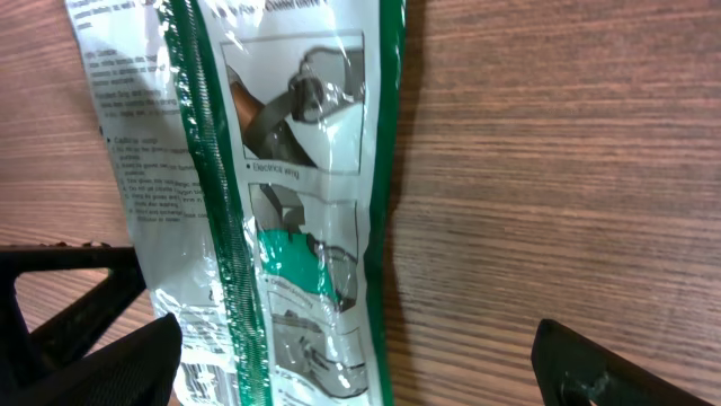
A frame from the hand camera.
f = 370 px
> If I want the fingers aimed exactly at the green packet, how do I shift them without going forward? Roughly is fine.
left 0.02 metres, up 0.06 metres
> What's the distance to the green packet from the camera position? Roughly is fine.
0.10 metres
